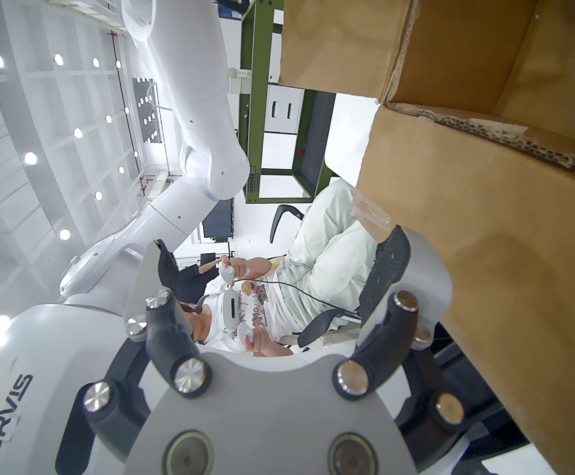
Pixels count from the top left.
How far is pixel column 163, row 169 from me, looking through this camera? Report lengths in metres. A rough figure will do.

Maybe 6.62m.

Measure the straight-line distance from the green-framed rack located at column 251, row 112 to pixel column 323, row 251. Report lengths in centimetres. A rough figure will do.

~54cm

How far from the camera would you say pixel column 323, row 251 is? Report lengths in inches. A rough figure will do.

Somewhere near 31in.

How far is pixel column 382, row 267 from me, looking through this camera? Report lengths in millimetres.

90mm, roughly.

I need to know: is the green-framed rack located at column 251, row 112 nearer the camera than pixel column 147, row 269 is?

no

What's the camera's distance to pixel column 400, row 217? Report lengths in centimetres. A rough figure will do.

That's 18cm.

